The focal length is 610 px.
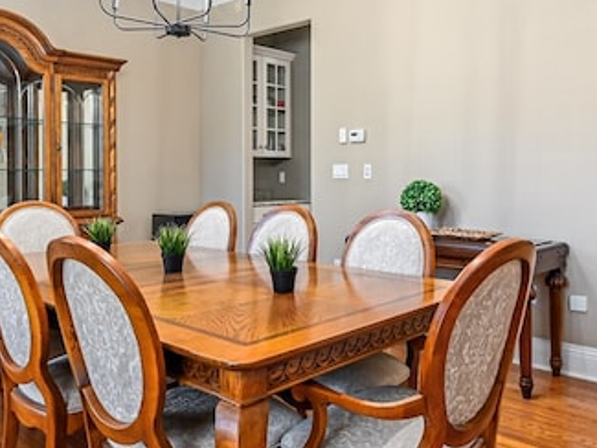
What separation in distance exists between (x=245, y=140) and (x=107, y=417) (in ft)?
12.3

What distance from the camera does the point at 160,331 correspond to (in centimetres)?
159

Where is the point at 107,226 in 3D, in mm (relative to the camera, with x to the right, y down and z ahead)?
(-827, 12, 2802)

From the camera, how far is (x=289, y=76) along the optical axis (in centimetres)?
614

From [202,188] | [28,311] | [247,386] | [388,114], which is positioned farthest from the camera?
[202,188]

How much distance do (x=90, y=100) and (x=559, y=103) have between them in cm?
323

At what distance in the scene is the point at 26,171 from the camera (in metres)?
4.28

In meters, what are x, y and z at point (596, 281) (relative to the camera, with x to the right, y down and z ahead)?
(1.56, 0.30, 3.06)

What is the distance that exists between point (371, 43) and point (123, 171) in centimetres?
224

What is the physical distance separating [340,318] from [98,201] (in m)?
3.38

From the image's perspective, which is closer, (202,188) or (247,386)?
(247,386)

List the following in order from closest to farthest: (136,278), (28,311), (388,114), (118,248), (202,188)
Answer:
(28,311), (136,278), (118,248), (388,114), (202,188)

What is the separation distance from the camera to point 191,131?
5.43m

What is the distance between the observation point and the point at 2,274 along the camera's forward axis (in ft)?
6.20

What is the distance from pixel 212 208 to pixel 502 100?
1741 millimetres

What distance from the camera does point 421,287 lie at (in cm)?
205

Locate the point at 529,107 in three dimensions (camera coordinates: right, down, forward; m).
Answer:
(1.28, -0.64, 3.25)

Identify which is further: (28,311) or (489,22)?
(489,22)

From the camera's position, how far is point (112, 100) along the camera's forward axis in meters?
4.65

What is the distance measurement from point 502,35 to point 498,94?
0.33m

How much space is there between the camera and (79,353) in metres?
1.61

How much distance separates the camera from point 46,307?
197 centimetres

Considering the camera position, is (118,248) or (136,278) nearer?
(136,278)
